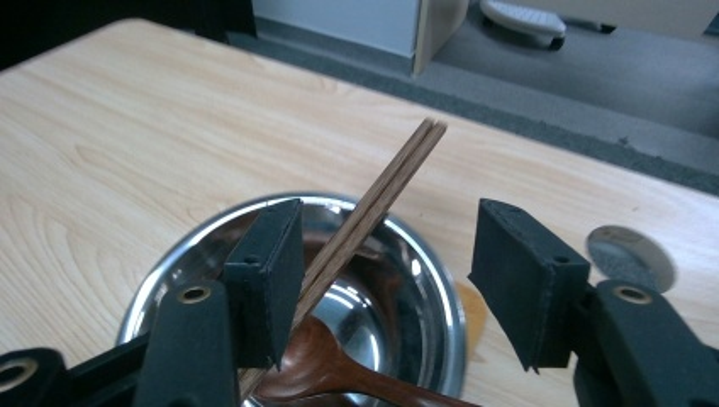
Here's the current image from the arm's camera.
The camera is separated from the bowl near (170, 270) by 161 mm.
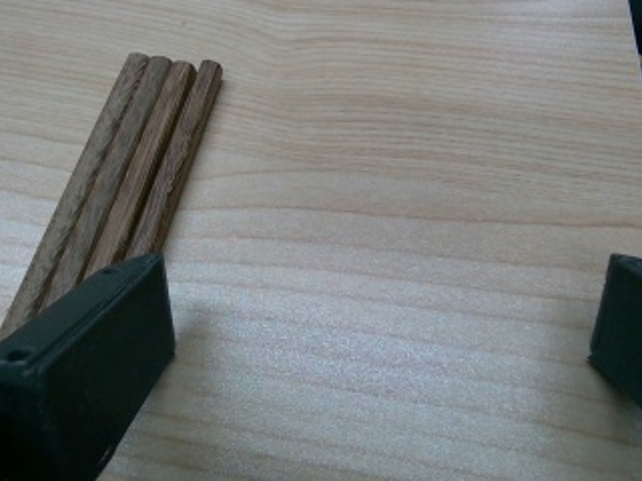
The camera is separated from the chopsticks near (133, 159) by 115 mm.
